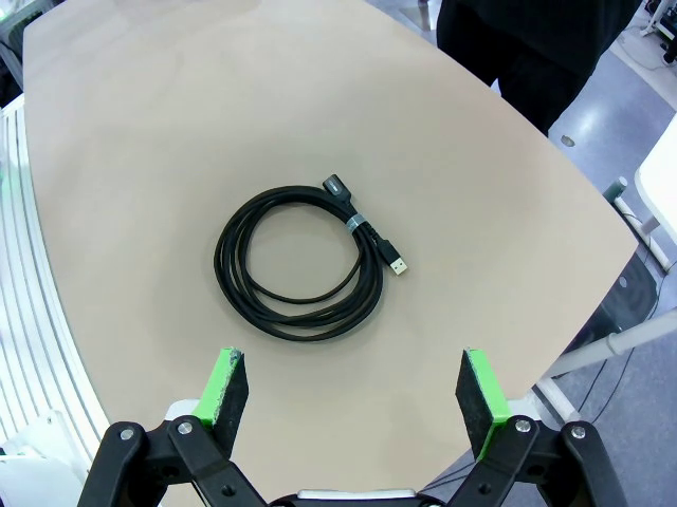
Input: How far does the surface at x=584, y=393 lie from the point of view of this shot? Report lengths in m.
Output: 1.131 meters.
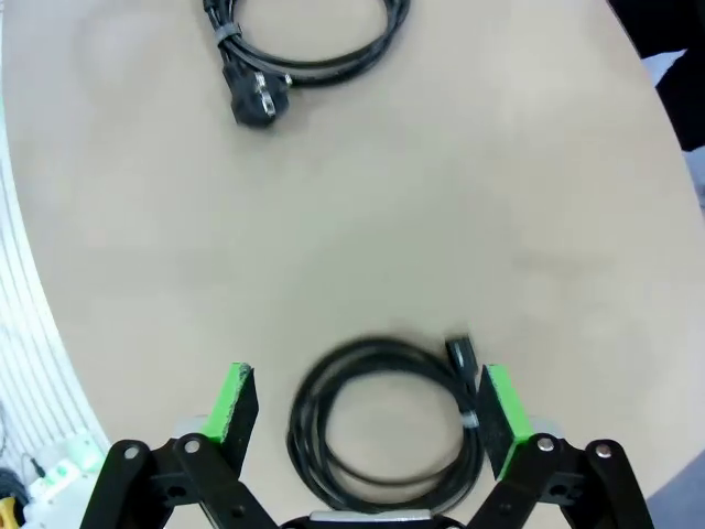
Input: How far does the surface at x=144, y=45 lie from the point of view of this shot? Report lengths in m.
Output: 0.267 meters.
